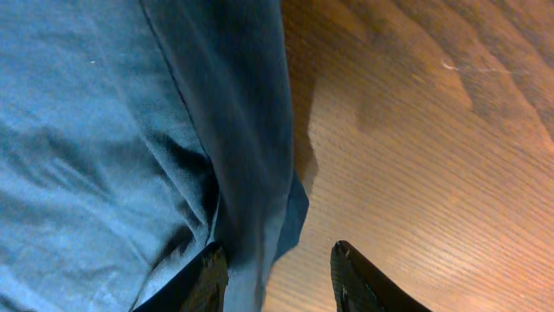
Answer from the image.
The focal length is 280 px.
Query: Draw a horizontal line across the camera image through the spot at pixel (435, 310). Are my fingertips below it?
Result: no
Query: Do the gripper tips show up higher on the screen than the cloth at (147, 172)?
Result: no
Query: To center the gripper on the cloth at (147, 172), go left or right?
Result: left
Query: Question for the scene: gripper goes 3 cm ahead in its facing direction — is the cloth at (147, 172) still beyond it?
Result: yes
